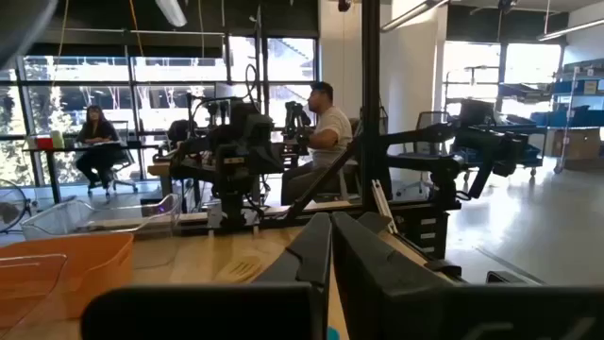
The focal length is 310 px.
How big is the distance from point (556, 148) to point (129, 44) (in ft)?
20.142

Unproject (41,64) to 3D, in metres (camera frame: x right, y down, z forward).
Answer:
(-3.176, -1.307, 3.655)

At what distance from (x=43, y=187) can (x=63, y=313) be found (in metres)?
4.300

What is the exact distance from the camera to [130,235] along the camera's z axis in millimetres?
527

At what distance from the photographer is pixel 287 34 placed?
399.6 cm

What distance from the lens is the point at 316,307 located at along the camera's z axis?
3.7 centimetres

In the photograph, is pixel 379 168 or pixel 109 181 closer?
pixel 379 168

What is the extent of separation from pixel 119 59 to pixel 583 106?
6.397 m

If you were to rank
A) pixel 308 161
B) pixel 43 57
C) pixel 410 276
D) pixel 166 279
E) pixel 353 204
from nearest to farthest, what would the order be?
pixel 410 276 < pixel 166 279 < pixel 353 204 < pixel 308 161 < pixel 43 57

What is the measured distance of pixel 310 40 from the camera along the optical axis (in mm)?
4048

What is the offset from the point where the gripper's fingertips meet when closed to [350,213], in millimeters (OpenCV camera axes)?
(116, 92, 719)

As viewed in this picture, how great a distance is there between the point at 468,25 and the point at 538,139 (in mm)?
2023

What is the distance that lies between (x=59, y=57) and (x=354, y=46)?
12.010 feet

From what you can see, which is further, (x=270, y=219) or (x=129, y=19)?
(x=129, y=19)

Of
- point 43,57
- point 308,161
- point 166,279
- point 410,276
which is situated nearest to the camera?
point 410,276

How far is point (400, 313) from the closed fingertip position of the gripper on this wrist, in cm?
6.0

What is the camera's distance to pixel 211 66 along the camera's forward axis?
3970mm

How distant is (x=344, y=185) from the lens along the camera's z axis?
2.143m

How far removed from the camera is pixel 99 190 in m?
3.724

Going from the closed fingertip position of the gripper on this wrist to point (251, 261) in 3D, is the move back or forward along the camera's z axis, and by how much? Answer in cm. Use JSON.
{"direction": "forward", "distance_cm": 48.0}

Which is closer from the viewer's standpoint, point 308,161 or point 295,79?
point 308,161

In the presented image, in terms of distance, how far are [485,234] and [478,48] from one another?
2953 mm

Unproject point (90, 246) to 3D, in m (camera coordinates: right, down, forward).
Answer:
(-0.373, 0.129, 0.528)

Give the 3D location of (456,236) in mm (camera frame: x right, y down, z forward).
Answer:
(1395, 582, 2785)

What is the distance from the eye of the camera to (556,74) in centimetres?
451.2

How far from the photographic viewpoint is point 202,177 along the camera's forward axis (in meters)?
0.825

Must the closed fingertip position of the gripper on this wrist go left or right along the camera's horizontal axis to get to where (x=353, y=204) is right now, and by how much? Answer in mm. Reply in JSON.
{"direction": "right", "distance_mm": 131}
